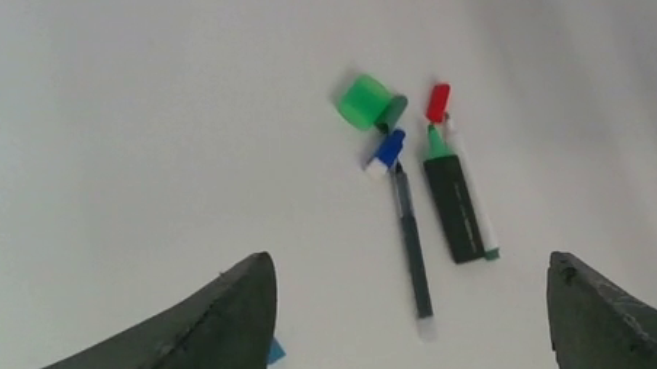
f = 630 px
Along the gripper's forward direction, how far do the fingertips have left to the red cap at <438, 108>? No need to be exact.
25 centimetres.

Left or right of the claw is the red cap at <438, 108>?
Right.

